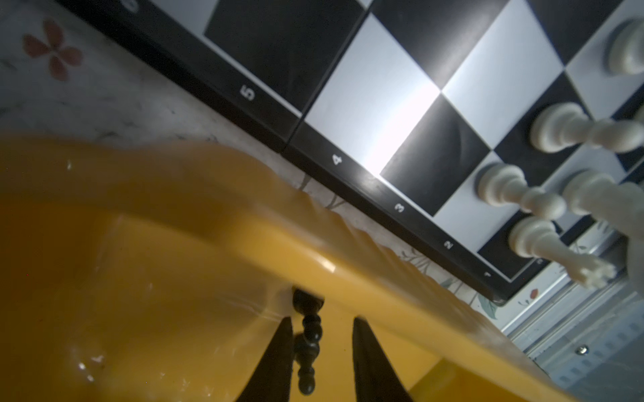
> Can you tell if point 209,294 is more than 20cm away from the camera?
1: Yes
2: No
2: No
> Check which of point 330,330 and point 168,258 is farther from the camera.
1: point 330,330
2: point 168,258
1: point 330,330
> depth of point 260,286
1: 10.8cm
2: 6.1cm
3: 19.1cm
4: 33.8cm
1: 10.8cm
